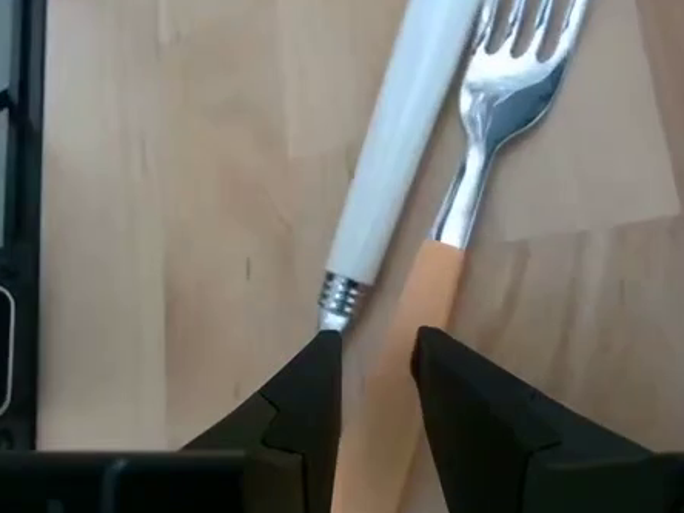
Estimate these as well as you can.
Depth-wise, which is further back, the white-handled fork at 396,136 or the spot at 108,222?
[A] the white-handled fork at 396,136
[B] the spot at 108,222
[B]
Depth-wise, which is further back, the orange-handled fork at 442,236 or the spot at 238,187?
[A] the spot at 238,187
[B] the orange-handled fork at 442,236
[A]
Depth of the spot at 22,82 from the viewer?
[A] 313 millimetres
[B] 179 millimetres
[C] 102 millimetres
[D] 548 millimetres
[B]
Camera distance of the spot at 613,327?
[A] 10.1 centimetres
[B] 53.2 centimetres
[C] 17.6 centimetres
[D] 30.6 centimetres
[A]
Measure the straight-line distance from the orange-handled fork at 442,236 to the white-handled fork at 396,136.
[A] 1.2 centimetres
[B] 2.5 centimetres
[B]
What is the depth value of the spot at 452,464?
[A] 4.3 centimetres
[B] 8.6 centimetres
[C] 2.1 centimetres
[B]
